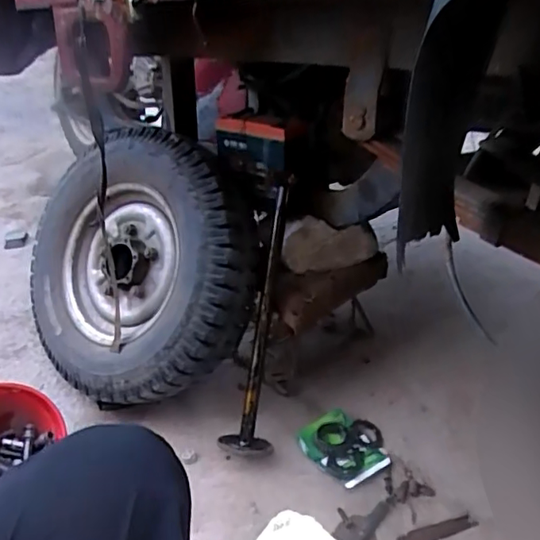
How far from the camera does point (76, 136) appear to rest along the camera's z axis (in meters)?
2.225

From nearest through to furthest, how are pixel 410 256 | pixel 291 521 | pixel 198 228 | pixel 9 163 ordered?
pixel 291 521, pixel 198 228, pixel 410 256, pixel 9 163

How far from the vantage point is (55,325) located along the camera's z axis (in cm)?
114.9

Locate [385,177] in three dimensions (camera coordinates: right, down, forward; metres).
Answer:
(0.198, -0.159, 0.941)

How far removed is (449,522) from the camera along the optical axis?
35.31 inches

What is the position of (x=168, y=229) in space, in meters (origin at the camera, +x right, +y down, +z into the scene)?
(-0.204, -0.081, 1.107)

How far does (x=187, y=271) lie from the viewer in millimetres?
1011

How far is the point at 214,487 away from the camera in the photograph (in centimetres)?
97.2

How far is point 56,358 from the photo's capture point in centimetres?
114.8

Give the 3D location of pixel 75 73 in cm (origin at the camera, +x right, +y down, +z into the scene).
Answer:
(-39.3, -39.6, 110.6)

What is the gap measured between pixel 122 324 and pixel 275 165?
1.457ft

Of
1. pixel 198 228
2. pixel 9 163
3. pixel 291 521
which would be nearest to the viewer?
pixel 291 521

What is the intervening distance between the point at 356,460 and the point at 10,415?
2.132 feet

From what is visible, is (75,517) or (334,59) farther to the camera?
(334,59)

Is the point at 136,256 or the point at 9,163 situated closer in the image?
the point at 136,256

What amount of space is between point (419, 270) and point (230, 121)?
0.664 meters

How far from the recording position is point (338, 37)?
2.714ft

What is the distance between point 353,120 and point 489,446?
633 millimetres

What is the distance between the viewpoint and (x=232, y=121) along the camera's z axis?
1083 millimetres

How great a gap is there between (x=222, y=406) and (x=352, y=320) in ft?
1.191

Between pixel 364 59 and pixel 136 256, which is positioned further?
pixel 136 256

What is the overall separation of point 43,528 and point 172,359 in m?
0.619

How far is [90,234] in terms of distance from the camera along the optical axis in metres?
1.169
